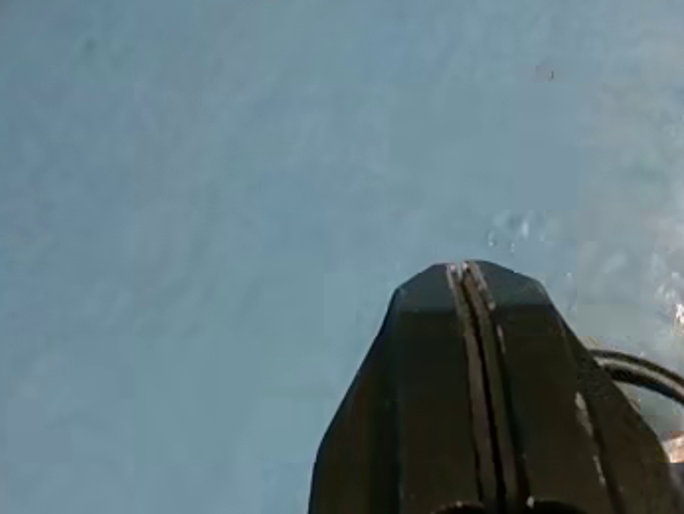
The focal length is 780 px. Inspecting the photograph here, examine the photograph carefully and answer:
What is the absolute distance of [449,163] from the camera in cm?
28.0

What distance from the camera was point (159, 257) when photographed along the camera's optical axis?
29.9 cm

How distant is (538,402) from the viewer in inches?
2.80

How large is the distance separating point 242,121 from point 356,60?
0.174ft

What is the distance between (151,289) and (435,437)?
23.8cm

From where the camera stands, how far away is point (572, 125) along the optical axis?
27.2 cm

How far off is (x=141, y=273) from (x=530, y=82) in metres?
0.163

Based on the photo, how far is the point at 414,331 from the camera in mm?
80

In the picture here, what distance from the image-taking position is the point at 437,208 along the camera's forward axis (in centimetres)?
27.3

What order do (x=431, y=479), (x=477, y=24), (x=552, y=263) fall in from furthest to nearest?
1. (x=477, y=24)
2. (x=552, y=263)
3. (x=431, y=479)

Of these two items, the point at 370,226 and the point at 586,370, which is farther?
the point at 370,226

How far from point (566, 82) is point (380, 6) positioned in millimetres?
89

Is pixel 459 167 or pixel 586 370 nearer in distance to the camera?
pixel 586 370

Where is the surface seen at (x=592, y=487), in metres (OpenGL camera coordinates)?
(0.020, -0.019, -0.064)

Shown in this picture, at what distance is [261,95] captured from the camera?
319mm

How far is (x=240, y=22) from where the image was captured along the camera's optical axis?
34.1 cm

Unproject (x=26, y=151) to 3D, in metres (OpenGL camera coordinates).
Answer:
(-0.136, 0.046, -0.341)

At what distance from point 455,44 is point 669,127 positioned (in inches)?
3.54

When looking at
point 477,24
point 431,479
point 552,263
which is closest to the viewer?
point 431,479

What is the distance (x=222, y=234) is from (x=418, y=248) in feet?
0.250

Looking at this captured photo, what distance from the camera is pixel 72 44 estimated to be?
36.3 cm

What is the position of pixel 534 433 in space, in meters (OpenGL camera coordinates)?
(0.017, -0.015, -0.068)

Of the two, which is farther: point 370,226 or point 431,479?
point 370,226
